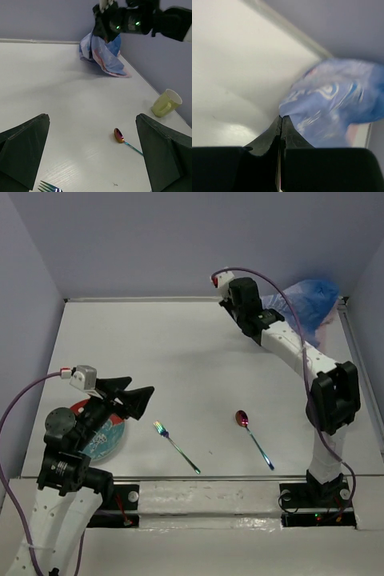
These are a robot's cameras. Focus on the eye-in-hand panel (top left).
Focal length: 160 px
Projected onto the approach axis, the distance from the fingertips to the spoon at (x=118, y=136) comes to 14.1 cm.
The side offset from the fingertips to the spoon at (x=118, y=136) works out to 7.1 cm right.
